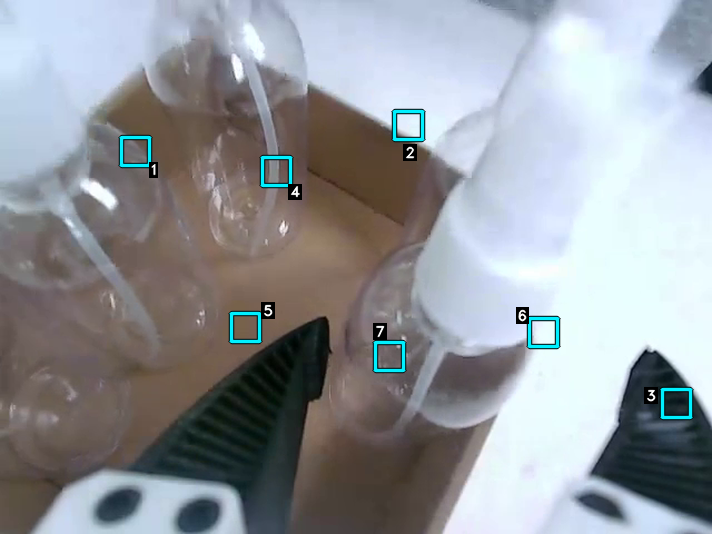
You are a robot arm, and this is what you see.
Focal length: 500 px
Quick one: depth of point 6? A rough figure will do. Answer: The depth is 211 millimetres.
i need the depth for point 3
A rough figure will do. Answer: Close to 96 millimetres.
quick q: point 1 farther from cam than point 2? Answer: no
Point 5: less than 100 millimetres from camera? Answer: no
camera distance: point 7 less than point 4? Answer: yes
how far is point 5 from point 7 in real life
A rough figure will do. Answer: Approximately 100 millimetres.
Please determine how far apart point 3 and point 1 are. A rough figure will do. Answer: Straight line: 121 millimetres.
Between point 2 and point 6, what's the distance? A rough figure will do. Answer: About 114 millimetres, straight-line.
